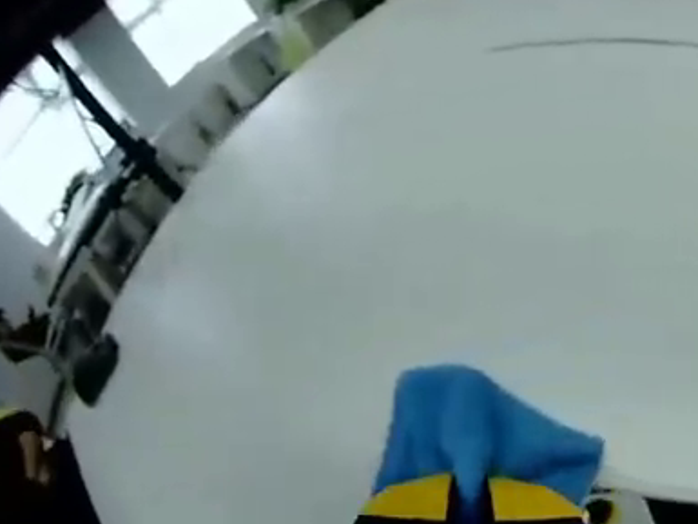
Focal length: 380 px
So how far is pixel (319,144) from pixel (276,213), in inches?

4

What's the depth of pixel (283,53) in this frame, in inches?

143

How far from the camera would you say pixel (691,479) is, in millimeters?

73

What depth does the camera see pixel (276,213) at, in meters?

0.34

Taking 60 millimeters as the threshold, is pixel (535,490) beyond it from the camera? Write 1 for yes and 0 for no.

1

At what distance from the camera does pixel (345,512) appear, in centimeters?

14

